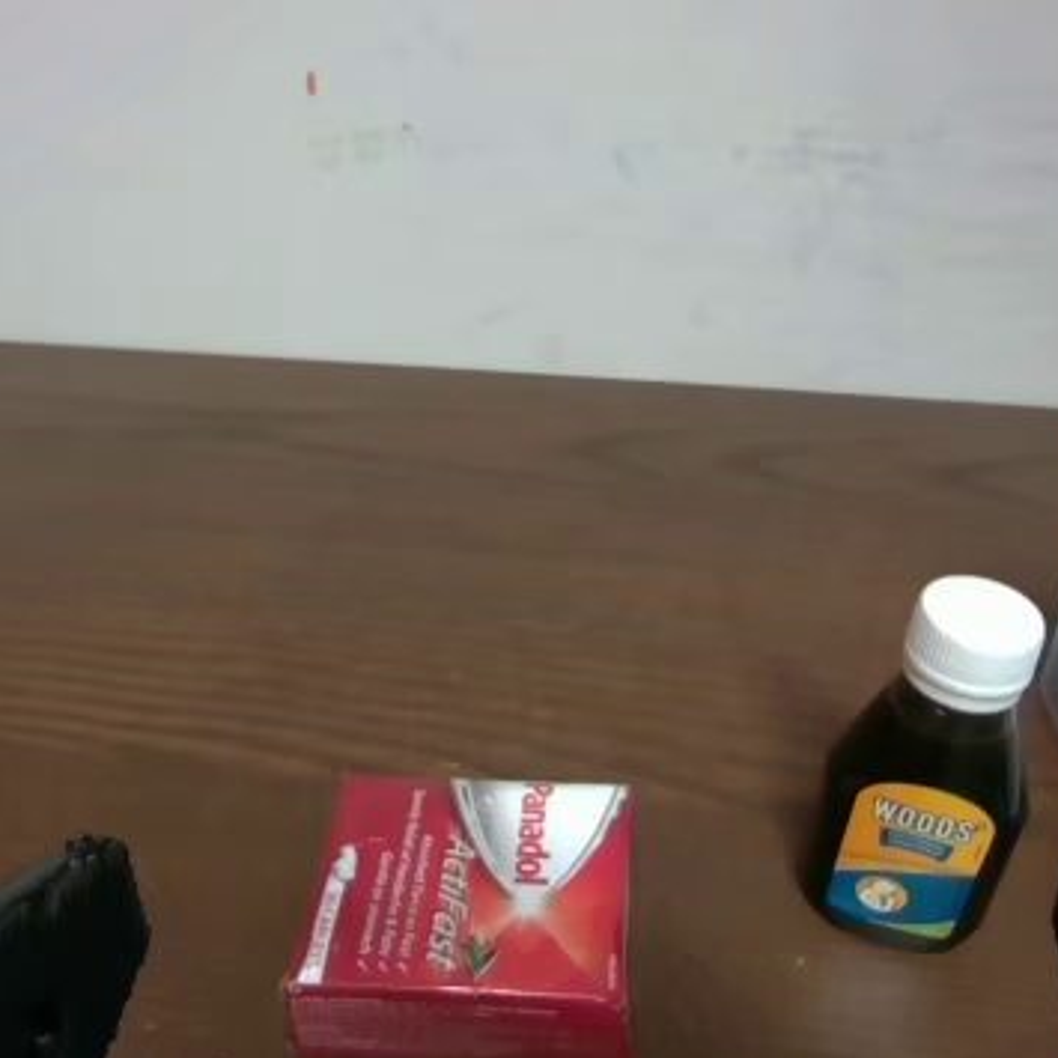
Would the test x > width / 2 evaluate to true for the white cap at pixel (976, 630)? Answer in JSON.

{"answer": "yes"}

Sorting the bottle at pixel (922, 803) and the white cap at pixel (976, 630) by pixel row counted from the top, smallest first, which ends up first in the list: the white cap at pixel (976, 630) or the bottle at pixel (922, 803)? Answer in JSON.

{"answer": "the white cap"}

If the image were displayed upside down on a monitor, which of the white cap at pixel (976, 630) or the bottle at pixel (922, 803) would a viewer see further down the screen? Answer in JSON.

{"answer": "the white cap"}

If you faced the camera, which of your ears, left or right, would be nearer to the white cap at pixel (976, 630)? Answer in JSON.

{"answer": "left"}

